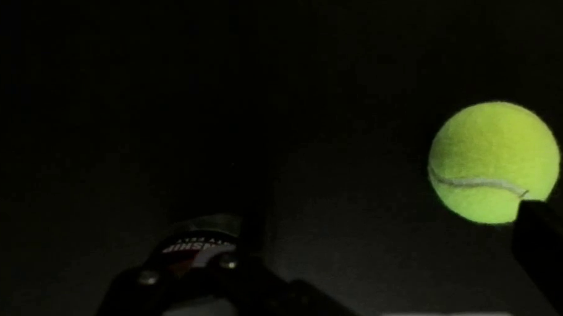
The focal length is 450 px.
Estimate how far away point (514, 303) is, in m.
0.141
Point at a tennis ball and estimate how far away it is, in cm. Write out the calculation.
Location: (495, 153)
Opposite edges: (438, 195), (547, 127)
Span in the image = sqrt((547 - 438)**2 + (195 - 127)**2) = 128 px
Physical span ~ 6.6 cm
Distance from the camera = focal length * physical span / span in the image = 450 * 6.6 / 128 = 23.2 cm
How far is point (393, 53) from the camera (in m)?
0.278
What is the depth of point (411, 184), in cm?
29.2
